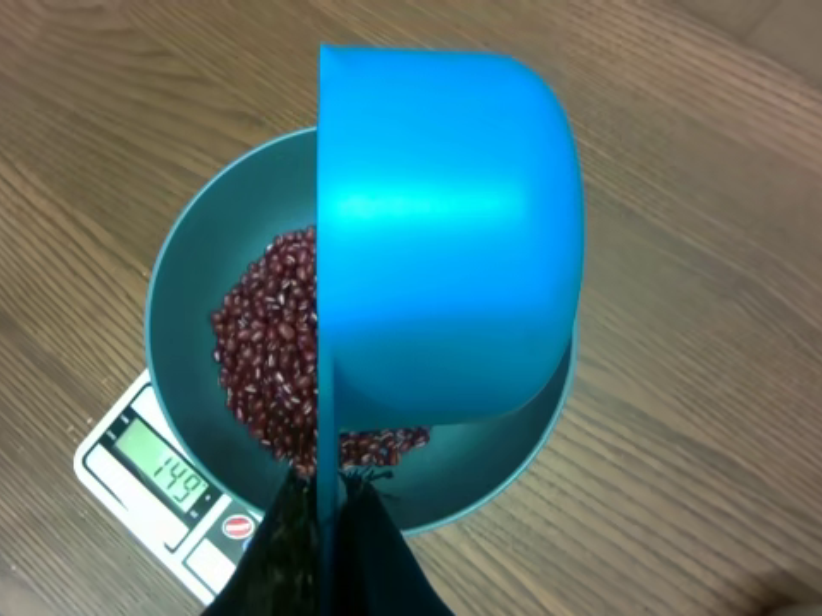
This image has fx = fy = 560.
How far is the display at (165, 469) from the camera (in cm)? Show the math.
Real size ≈ 5.1 cm
Edge pixels: (125, 431), (196, 498)
Size in pixels = √((196 − 125)² + (498 − 431)²) = 98 px
Distance from the camera = focal length × real size ÷ size in pixels = 560 × 5.1 ÷ 98 = 29.1 cm
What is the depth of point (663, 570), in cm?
28.5
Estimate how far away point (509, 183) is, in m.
0.086
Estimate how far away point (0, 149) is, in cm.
35.0
